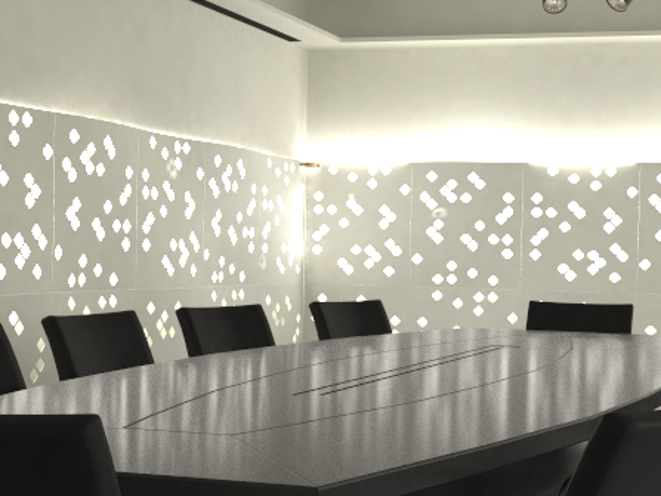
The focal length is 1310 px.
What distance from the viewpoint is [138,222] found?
5424 millimetres

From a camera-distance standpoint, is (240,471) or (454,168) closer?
(240,471)

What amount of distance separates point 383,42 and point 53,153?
247 centimetres

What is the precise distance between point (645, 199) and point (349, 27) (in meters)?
1.88

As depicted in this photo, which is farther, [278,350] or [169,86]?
[169,86]

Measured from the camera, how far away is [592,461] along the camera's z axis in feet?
4.81

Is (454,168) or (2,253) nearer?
(2,253)

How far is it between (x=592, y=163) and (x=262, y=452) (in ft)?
16.4

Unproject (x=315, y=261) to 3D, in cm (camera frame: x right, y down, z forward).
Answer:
(-8, 7, 705)

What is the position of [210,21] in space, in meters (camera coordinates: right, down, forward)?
(-0.54, -1.03, 6.14)

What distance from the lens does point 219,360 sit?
129 inches

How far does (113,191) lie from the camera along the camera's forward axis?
17.2 feet

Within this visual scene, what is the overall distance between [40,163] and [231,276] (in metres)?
1.66

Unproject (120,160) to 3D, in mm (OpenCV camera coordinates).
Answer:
(-819, -340, 5270)

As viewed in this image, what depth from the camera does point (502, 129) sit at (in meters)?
6.84

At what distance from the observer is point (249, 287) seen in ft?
21.2

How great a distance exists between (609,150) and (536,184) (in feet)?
1.38

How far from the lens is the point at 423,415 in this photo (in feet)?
7.28

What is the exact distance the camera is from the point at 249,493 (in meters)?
1.56

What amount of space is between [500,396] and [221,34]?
4005mm

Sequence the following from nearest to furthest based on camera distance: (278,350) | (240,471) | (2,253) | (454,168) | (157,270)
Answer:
(240,471) → (278,350) → (2,253) → (157,270) → (454,168)

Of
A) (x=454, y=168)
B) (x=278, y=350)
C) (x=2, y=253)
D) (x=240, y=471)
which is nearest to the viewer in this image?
(x=240, y=471)

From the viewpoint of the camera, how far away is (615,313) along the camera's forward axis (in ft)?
16.4
